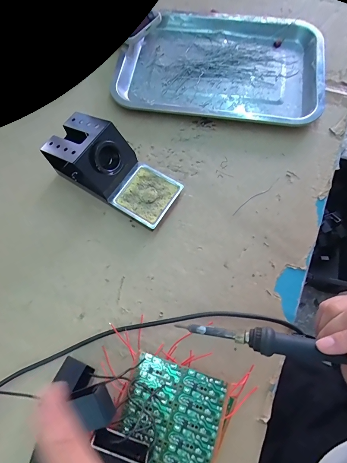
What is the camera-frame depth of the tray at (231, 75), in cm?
41.7
